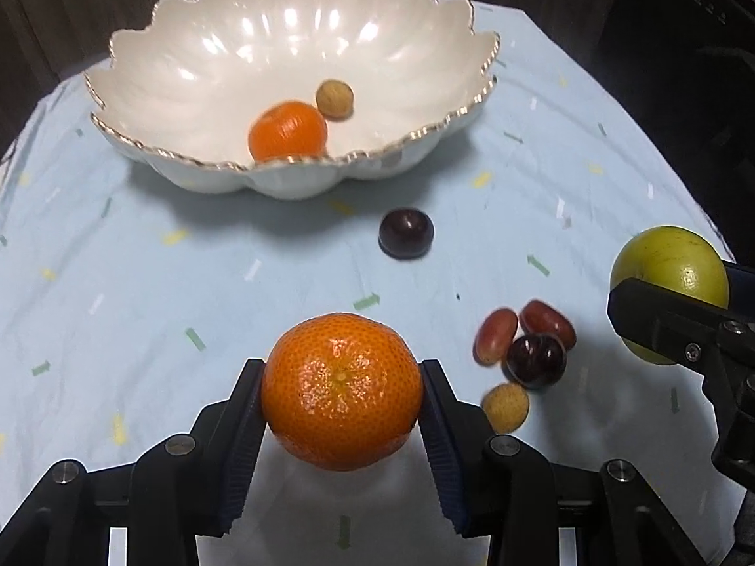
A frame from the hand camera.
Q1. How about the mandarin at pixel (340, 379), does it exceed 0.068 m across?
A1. nope

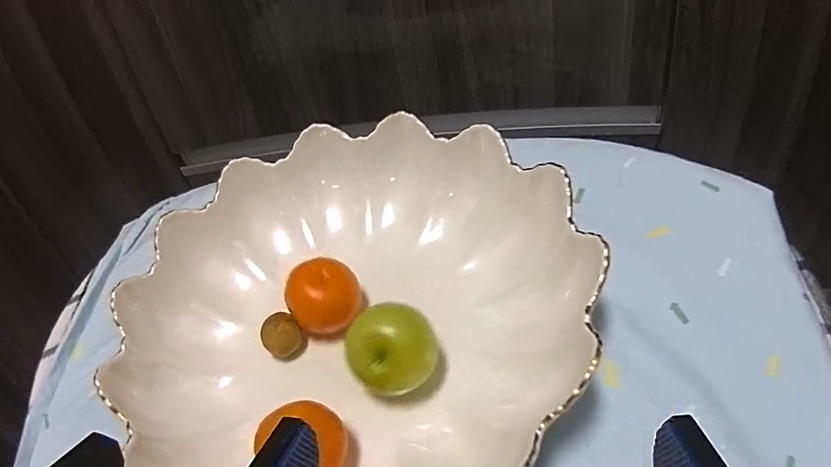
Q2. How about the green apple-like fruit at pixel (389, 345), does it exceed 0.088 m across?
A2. nope

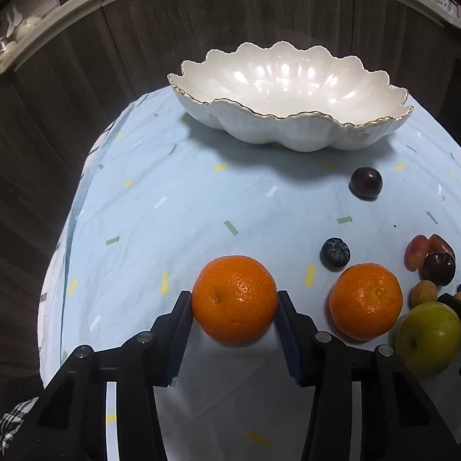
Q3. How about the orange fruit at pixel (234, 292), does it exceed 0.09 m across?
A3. nope

